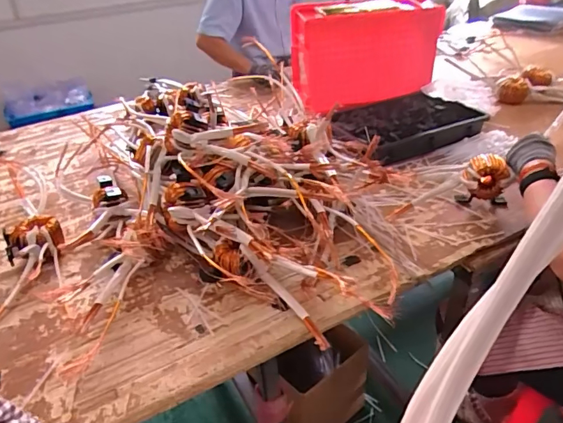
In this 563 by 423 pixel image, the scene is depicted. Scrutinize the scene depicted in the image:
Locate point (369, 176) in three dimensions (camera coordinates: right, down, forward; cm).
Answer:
(17.3, -6.9, 88.5)

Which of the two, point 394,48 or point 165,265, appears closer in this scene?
point 165,265

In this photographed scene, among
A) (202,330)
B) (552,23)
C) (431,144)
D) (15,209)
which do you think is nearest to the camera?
(202,330)

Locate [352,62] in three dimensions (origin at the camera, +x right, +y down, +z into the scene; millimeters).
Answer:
(208, -433, 1312)

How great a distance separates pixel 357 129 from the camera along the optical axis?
116.8 cm

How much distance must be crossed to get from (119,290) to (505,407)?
44.78 inches

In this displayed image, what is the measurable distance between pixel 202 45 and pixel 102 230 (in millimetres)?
1081

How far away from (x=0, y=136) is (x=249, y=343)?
1.191 metres

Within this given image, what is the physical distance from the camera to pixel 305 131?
933 millimetres

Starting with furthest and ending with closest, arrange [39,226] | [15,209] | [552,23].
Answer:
[552,23], [15,209], [39,226]

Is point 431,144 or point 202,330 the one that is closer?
point 202,330

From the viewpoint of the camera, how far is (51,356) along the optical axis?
0.666 m

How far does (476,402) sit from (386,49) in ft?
3.446

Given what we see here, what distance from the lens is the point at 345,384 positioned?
1.291 meters

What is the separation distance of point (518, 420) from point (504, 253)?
21.54 inches

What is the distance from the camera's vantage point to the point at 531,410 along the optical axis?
1.086 metres

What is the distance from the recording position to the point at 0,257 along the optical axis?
2.889 feet

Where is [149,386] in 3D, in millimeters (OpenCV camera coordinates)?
(-180, 238, 609)

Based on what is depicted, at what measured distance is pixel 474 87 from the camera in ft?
4.359

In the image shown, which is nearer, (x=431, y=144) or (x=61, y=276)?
(x=61, y=276)

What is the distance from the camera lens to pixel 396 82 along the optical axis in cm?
136.1

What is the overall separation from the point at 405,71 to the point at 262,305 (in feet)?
2.956

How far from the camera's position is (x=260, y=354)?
25.49 inches
